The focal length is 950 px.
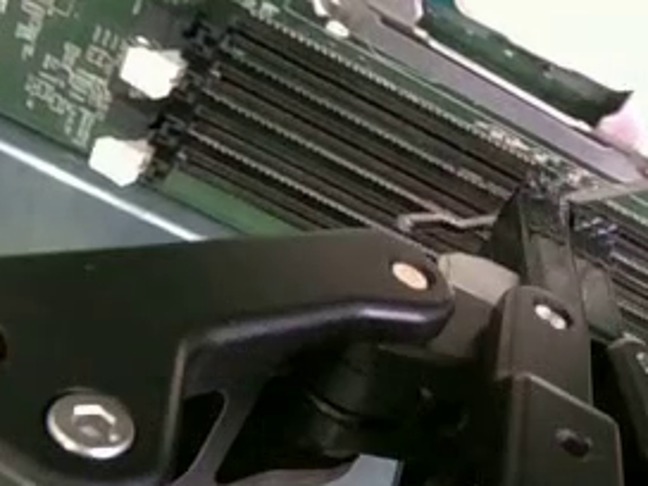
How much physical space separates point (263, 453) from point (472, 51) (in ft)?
0.337

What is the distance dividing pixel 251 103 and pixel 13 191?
0.164 ft

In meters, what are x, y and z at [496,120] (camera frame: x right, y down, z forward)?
(0.035, -0.025, 0.190)

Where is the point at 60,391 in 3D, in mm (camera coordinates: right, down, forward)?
(-20, 12, 76)

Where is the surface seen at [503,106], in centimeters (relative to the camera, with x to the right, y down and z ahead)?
(3.6, -2.7, 18.7)

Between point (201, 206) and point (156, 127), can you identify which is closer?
point (156, 127)

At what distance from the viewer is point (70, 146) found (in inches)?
8.40

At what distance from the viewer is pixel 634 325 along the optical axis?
20.3 centimetres

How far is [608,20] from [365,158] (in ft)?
0.185

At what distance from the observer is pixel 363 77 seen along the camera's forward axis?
0.625ft

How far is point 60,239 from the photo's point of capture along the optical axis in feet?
0.636

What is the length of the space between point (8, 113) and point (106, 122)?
0.111 feet

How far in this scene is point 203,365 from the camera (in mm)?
89

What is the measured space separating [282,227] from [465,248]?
40 millimetres

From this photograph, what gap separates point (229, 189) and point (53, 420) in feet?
0.446

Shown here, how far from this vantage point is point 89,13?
7.77 inches

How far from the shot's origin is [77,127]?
21.1 centimetres

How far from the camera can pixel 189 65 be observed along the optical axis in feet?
0.613

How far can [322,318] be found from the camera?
0.325ft

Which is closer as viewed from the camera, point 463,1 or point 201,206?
point 463,1
